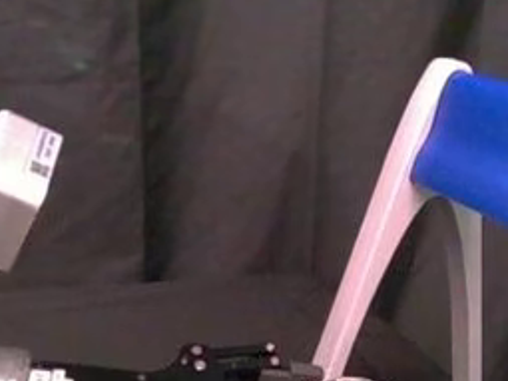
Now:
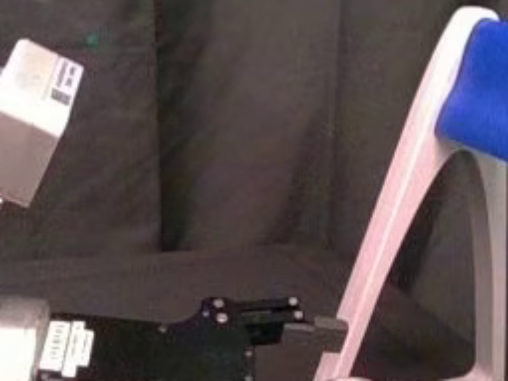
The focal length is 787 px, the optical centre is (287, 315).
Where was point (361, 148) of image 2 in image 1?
[343, 180]
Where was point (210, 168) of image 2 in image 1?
[194, 200]
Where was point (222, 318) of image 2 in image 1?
[200, 365]
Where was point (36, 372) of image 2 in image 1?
out of view
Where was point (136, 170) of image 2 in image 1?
[121, 202]
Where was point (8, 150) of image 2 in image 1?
out of view
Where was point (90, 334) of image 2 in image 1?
out of view
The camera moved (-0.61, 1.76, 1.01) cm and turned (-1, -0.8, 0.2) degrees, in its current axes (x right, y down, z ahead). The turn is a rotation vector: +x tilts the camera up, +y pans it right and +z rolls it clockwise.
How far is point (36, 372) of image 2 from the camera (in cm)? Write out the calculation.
In image 1: out of view, so can't triangulate
Estimated depth ≈ 34.5 cm
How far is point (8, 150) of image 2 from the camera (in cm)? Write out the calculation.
In image 1: out of view, so can't triangulate
Estimated depth ≈ 25.8 cm
